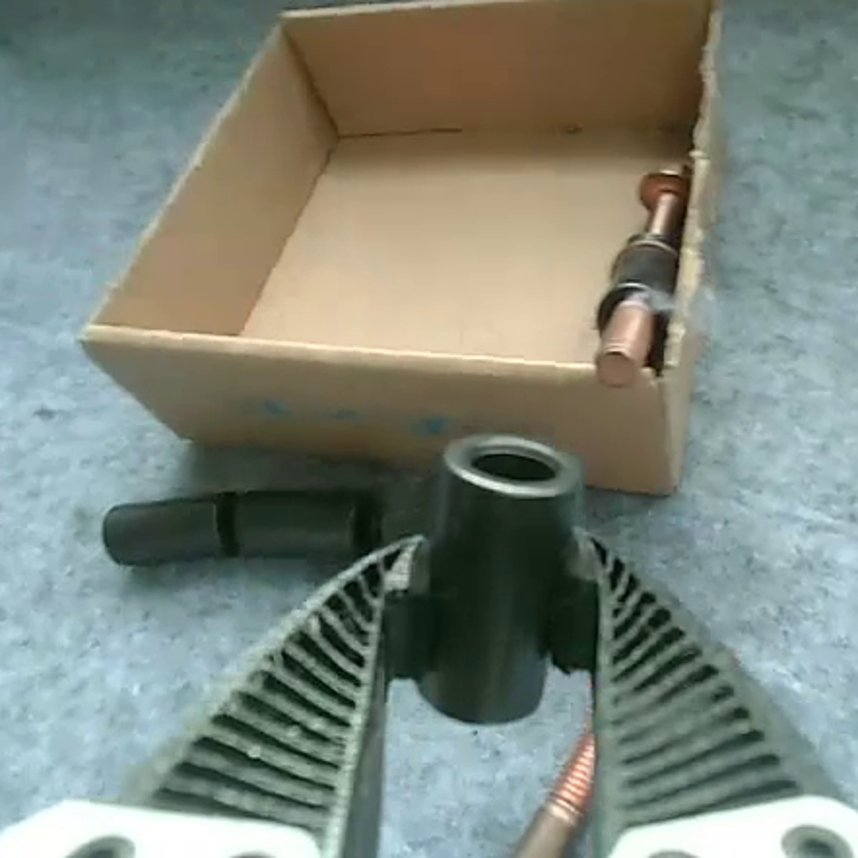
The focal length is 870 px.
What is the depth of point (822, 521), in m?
0.211
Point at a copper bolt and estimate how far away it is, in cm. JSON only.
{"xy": [626, 348], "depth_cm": 17.4}
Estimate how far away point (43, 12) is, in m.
0.478
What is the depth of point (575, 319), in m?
0.265
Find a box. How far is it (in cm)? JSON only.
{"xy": [365, 276], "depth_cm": 29.5}
